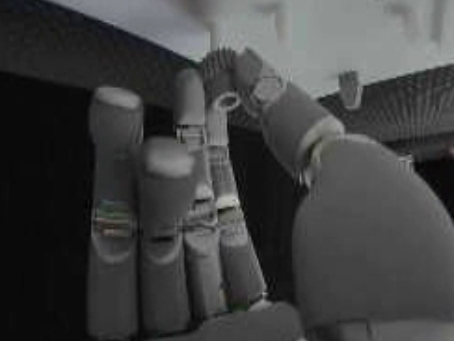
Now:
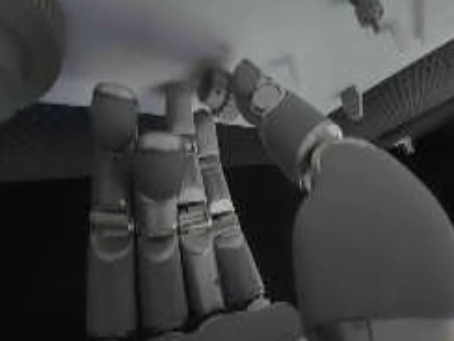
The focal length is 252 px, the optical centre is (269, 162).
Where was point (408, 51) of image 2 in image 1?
[420, 52]
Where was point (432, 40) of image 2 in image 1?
[449, 49]
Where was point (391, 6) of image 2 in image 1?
out of view
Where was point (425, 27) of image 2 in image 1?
[443, 27]
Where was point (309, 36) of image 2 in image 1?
out of view
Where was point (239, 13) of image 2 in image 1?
out of view
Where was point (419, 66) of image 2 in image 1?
[431, 77]
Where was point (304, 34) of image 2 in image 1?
out of view
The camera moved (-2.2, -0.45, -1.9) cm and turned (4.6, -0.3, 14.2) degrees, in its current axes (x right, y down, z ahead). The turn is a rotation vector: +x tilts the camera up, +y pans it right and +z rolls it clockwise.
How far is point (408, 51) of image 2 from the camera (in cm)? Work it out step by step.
Same point in image 1: (420, 52)
Lens distortion: too large to triangulate
Depth by eye ≈ 20.3 cm
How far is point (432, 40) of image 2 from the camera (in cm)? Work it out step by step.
Same point in image 1: (449, 49)
Lens distortion: too large to triangulate
Depth by eye ≈ 19.6 cm
